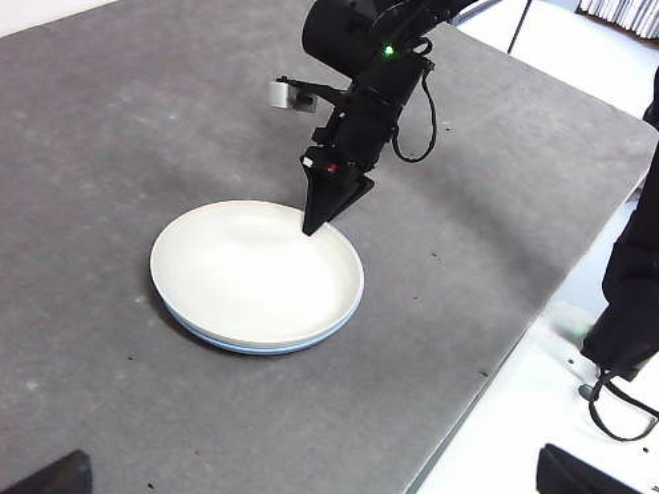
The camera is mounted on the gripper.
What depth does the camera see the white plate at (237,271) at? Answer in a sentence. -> From the look of it, the white plate at (237,271) is 60.5 cm from the camera.
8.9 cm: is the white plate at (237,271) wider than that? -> Yep
